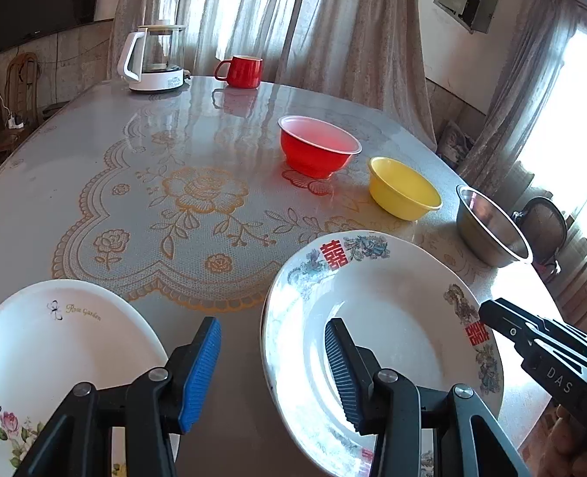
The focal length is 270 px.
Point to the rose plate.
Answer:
(53, 362)

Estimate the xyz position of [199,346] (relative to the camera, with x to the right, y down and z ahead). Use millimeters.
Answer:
(-34, 40, 88)

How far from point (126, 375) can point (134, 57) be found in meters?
0.586

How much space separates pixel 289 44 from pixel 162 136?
1.606 meters

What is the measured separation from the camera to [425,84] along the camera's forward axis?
62.78 inches

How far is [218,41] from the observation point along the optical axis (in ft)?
4.365

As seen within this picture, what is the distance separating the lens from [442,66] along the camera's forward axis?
186.1cm

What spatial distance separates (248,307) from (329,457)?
11.7 cm

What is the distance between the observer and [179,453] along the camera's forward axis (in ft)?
0.331

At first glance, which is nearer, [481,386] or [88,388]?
[88,388]

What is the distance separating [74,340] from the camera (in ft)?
0.382

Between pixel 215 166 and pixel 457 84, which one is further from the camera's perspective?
pixel 457 84

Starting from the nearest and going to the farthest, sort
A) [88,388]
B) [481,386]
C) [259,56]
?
[88,388]
[481,386]
[259,56]

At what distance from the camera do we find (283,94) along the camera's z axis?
644 millimetres

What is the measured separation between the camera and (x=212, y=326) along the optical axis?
0.105 m

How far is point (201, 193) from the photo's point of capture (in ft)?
0.858

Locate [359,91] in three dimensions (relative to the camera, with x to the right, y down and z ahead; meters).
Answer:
(0.465, -1.005, 1.590)

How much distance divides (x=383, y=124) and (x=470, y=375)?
72.9 centimetres
